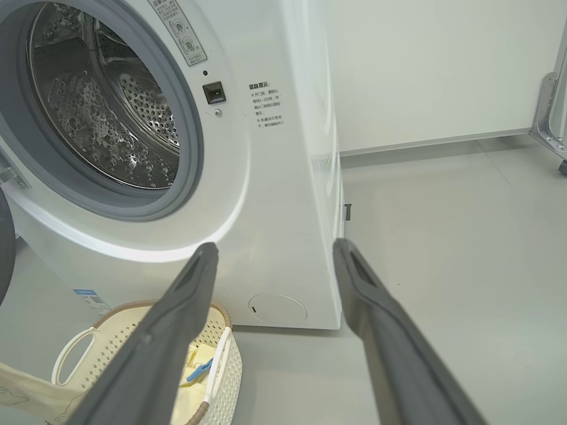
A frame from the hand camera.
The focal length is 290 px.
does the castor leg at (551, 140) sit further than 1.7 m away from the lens no
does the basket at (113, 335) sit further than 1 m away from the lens no
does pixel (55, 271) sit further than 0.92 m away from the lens no
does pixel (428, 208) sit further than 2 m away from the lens no
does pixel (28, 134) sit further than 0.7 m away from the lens no
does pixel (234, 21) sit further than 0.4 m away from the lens no
